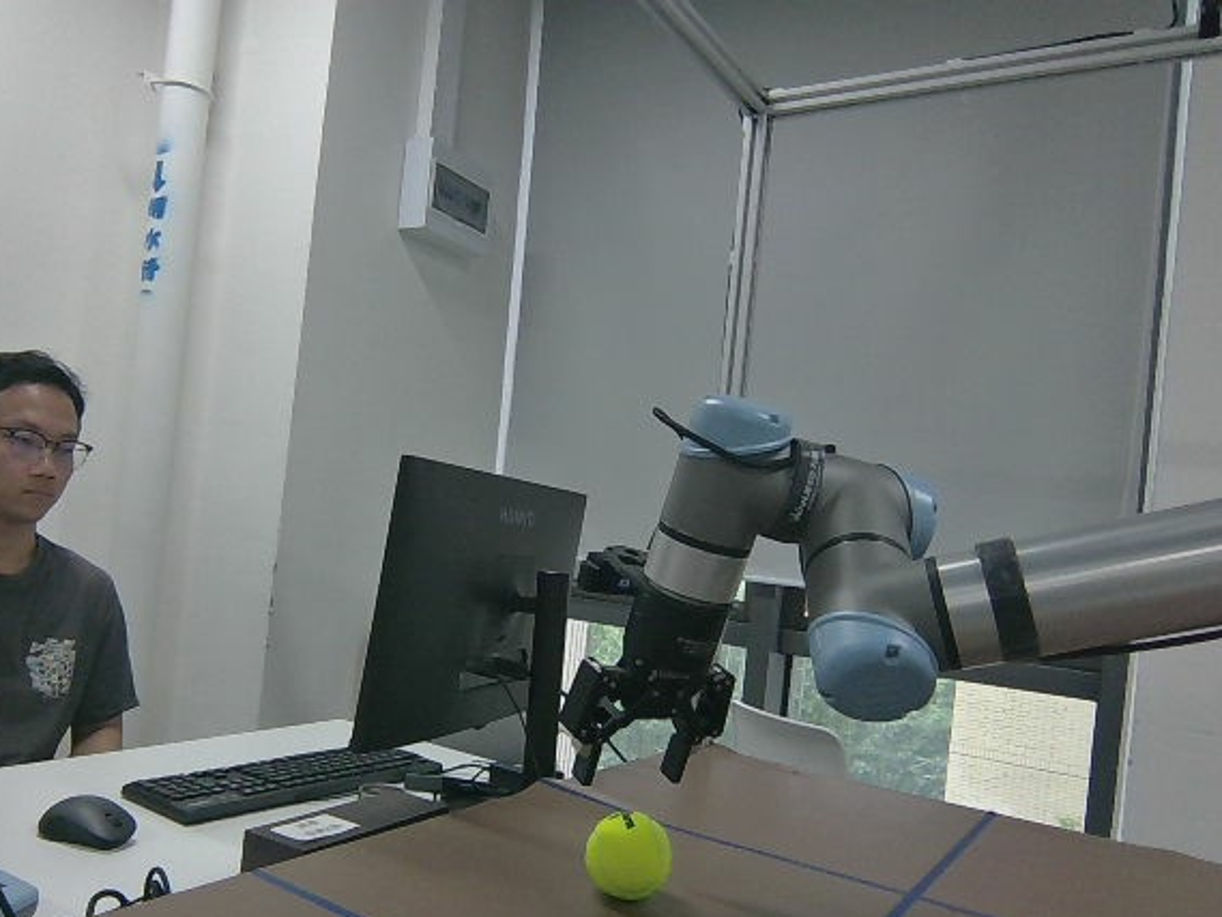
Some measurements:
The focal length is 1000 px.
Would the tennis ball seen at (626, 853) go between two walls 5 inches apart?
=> Yep.
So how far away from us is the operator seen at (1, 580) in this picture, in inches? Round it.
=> Approximately 61 inches.
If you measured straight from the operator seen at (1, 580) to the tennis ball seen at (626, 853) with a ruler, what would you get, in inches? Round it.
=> Approximately 47 inches.
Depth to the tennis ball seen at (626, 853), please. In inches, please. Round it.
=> Approximately 30 inches.
